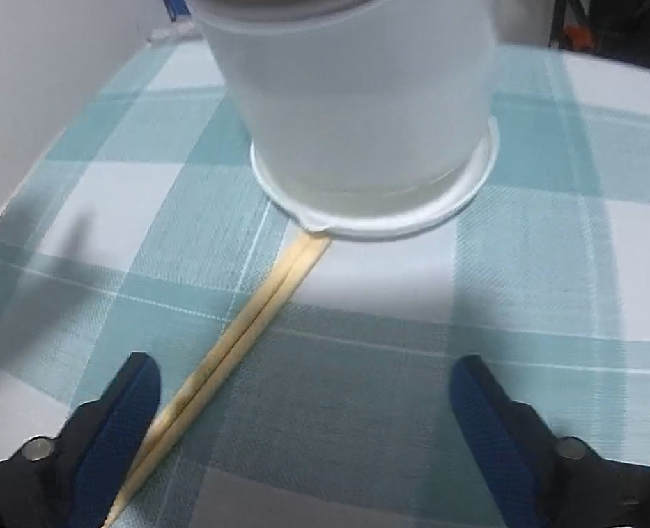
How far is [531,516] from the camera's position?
0.064 m

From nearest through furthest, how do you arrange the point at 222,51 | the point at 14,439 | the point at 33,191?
the point at 222,51 → the point at 14,439 → the point at 33,191

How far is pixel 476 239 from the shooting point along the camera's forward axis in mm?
171

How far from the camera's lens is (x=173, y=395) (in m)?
0.153

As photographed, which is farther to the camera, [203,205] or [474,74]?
[203,205]

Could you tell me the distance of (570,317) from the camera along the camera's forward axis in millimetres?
145

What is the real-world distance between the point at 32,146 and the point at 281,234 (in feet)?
3.169

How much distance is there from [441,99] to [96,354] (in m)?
0.170

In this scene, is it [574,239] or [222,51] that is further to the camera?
[574,239]

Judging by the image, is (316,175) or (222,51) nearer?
(222,51)

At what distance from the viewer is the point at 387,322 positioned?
15.8 centimetres

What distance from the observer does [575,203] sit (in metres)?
0.171

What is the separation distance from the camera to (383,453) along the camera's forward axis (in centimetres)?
13.3

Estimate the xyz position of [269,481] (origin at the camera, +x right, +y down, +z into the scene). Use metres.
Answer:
(-0.018, 0.074, 0.132)

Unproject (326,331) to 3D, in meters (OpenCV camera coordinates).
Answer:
(0.001, 0.025, 0.160)

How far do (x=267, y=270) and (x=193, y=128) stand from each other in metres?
0.119

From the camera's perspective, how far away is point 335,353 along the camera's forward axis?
0.155 meters

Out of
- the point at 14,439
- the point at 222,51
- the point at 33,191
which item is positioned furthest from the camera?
the point at 33,191

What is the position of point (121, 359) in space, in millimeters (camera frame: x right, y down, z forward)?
(-86, 41, 165)

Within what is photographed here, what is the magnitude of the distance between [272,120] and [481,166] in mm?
92

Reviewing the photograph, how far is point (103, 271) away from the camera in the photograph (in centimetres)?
19.3

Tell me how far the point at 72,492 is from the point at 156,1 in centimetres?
139.5

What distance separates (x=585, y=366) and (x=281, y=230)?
13.8 centimetres
